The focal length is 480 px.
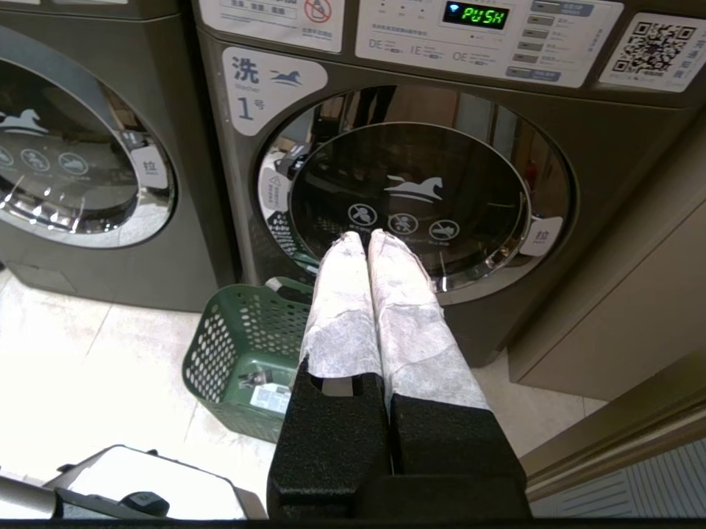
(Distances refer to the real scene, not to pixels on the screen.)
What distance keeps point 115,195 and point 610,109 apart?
84.8 cm

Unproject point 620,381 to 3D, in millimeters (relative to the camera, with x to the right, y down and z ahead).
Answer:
(633, 279, 1163)

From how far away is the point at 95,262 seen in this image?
3.683ft

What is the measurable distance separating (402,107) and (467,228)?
27.7 cm

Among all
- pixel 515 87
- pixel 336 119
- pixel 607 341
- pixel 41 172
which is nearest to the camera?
pixel 515 87

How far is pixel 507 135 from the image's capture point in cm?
66.0

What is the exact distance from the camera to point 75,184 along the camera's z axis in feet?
2.960

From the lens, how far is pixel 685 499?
1.306 ft

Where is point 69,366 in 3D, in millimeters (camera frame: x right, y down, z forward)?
(-732, 263, 1186)

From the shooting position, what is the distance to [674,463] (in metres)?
0.420

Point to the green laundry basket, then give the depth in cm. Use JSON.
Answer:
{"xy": [236, 353], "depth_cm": 116.1}

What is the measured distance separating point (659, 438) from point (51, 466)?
1185 mm

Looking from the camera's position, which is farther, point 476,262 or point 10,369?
point 10,369

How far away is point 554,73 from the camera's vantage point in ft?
1.876

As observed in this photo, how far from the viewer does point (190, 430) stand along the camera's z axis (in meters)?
1.138

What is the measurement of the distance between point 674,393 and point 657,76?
0.356 m

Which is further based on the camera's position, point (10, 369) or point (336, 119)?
point (10, 369)

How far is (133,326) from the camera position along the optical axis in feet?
4.112

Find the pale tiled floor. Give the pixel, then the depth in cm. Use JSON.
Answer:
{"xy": [1, 353], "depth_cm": 118.7}
